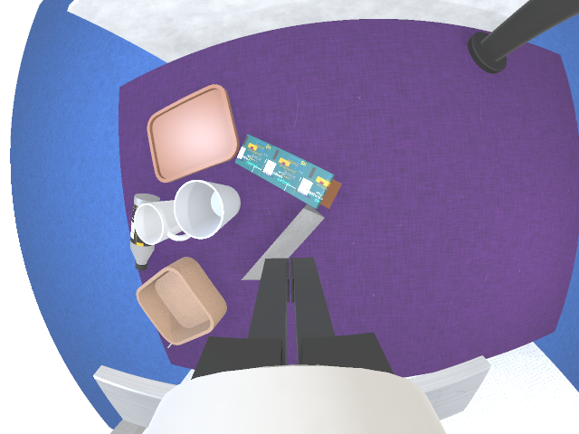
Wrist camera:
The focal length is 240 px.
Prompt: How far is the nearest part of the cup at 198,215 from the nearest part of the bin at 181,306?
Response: 10.2 cm

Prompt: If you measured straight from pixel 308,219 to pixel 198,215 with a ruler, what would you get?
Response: 18.7 cm

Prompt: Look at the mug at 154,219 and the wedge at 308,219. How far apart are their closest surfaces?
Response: 12.0 cm

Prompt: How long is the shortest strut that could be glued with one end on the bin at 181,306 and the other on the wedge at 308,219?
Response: 10.2 cm

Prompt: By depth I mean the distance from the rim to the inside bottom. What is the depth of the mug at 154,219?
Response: 8.9 cm

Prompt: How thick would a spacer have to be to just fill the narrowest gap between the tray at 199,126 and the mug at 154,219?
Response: 3.7 cm

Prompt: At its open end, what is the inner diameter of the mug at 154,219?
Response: 6.6 cm

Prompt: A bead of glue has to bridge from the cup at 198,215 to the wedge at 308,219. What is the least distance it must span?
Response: 7.6 cm

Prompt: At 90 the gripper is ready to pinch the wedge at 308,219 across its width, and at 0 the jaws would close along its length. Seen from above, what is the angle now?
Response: 49 degrees

